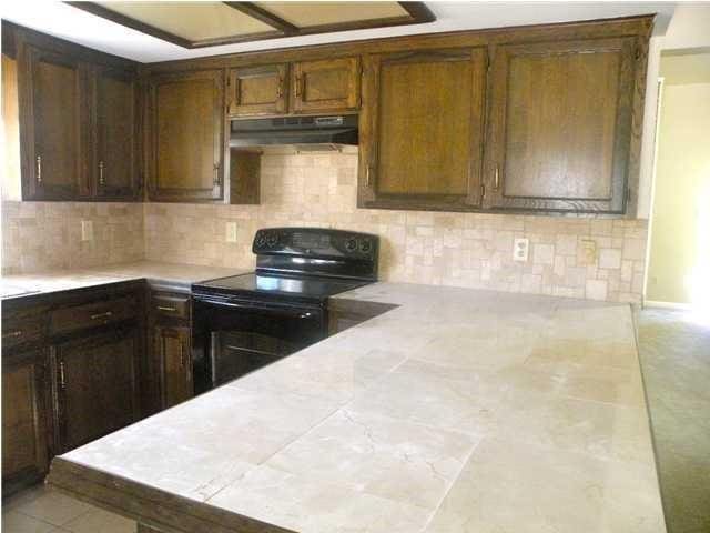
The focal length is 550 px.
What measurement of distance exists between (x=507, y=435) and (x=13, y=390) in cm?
215

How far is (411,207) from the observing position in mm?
2586

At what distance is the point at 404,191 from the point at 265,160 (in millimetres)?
1011

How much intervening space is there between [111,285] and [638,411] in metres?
2.38

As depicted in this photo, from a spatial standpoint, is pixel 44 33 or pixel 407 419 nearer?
pixel 407 419

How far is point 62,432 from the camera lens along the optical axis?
2.53 m

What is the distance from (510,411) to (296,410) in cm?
46

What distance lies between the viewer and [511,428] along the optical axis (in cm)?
109

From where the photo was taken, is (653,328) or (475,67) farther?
(653,328)

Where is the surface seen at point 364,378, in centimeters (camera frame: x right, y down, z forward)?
(2, 28, 137)

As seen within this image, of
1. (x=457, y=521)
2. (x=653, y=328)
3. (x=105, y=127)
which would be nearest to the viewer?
(x=457, y=521)

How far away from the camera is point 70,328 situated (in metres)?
2.53

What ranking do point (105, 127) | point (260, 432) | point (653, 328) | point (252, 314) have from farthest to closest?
1. point (653, 328)
2. point (105, 127)
3. point (252, 314)
4. point (260, 432)

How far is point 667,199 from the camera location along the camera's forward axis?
21.6 ft

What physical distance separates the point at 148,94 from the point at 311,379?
2.50 m

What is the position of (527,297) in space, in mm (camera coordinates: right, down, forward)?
(811, 143, 2580)

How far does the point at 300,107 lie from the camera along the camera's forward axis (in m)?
2.77

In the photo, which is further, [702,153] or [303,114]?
[702,153]

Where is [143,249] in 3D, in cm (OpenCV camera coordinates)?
(-138, -11, 359)

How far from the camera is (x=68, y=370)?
8.34 feet

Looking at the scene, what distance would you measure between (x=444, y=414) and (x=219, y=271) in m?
2.25

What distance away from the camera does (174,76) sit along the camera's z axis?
3123 mm

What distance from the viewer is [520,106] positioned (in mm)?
2375
